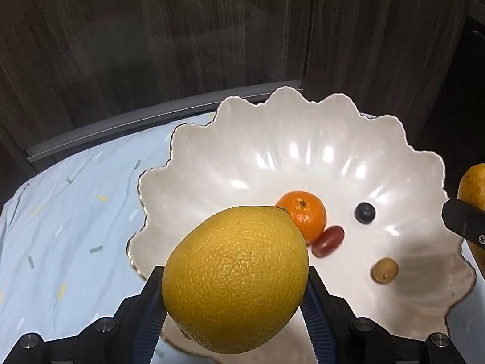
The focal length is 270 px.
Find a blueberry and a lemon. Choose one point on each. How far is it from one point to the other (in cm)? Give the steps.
Blueberry: pixel (364, 213), depth ≈ 24.1 cm
Lemon: pixel (235, 278), depth ≈ 8.4 cm
Offset across the image ≈ 12.5 cm
Depth offset = 24.1 - 8.4 = 15.7 cm
Distance = √(offset across the image² + depth offset²) = √(12.5² + 15.7²) = 20.1 cm
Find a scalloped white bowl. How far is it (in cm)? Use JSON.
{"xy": [258, 153], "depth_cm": 27.9}
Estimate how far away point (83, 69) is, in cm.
35.5
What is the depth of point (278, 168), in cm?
28.4
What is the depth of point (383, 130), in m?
0.248
